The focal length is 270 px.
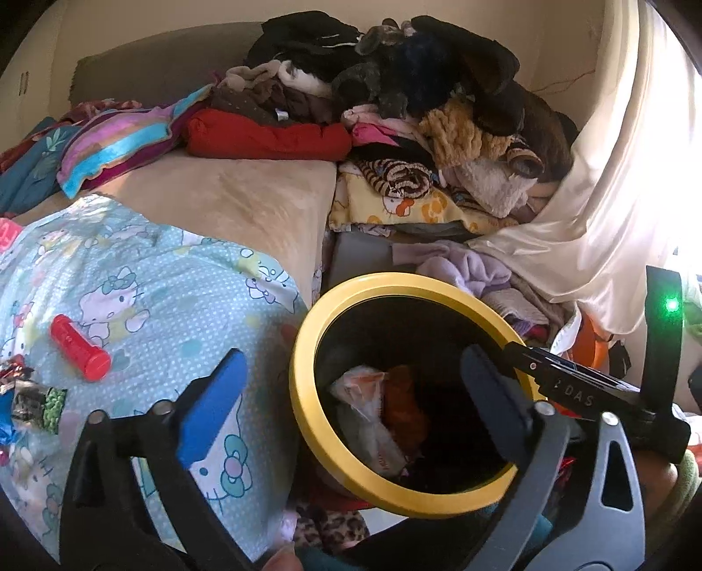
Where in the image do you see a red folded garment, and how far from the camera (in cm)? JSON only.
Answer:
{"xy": [263, 136], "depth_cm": 65.5}

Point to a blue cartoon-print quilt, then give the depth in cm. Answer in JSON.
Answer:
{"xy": [145, 281], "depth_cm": 24.5}

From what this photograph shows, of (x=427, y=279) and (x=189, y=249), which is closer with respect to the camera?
(x=189, y=249)

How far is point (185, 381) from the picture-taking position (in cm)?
18.6

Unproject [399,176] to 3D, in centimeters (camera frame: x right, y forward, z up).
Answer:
(14.4, 74.7, 30.4)

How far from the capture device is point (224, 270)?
11.47 inches

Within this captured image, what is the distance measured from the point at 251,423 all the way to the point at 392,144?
31.98 inches

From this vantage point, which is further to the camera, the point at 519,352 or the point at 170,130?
the point at 170,130

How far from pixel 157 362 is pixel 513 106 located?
0.925 metres

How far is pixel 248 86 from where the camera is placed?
673 millimetres

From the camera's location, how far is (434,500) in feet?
0.436

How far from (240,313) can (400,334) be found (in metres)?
0.209

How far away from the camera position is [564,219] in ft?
2.132

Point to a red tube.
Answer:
(79, 346)

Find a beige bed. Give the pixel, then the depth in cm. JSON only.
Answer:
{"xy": [228, 197], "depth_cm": 46.5}

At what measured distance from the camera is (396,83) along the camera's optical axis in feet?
2.122

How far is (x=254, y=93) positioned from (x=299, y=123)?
18.9 centimetres

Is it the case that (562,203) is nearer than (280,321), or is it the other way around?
(280,321)

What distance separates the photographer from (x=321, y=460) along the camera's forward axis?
0.153 meters

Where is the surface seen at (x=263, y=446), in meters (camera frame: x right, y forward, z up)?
(-0.075, 0.190, -0.142)

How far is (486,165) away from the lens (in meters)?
0.702
